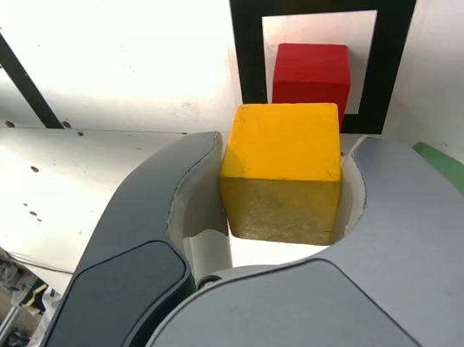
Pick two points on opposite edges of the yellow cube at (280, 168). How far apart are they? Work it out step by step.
Physical size ≈ 4.9 cm
Edge pixels: (280, 104), (280, 241)
Apparent size = 241 - 104 = 137 px
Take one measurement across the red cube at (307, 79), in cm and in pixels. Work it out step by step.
Physical size ≈ 3.9 cm
Edge pixels: (274, 74), (349, 87)
Apparent size = √((349 - 274)² + (87 - 74)²) = 76 px
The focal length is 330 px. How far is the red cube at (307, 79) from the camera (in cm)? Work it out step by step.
Distance = focal length × physical size / apparent size = 330 × 3.9 / 76 = 16.9 cm
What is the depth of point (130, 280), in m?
0.07
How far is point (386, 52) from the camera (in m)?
0.19
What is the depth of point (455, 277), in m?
0.06
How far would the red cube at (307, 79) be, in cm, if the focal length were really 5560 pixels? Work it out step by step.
Distance = focal length × physical size / apparent size = 5560 × 3.9 / 76 = 285.3 cm
